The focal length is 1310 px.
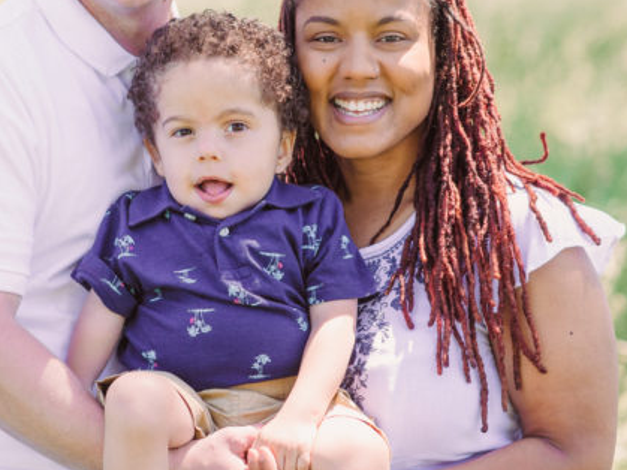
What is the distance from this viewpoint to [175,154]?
2.24 m

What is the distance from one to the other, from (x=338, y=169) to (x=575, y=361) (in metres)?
0.58

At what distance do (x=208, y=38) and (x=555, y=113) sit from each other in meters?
4.23

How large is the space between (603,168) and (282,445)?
3.28m

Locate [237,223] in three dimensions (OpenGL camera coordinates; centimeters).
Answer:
(-13, 2, -225)

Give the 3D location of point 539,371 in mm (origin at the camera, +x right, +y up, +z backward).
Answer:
(368, -224, -2189)

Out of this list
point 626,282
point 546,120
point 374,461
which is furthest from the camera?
point 546,120

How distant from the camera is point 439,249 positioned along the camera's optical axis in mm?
2247

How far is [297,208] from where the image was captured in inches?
89.8

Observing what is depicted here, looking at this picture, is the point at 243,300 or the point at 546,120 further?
the point at 546,120

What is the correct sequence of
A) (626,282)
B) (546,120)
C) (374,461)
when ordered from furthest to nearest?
(546,120)
(626,282)
(374,461)

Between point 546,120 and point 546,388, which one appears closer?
point 546,388

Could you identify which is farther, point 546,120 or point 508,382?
point 546,120

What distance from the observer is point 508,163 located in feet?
7.80

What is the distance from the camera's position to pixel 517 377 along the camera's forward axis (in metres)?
2.21

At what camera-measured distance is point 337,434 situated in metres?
2.05

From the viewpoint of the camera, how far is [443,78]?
92.7 inches

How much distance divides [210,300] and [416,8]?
617 millimetres

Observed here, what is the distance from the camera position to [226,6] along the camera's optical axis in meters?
7.61

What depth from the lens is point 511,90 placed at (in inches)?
263

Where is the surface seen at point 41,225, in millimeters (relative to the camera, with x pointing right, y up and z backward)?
(-470, 16, -2231)

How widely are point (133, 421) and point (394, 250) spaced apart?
0.57 metres

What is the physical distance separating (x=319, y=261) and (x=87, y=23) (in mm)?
600
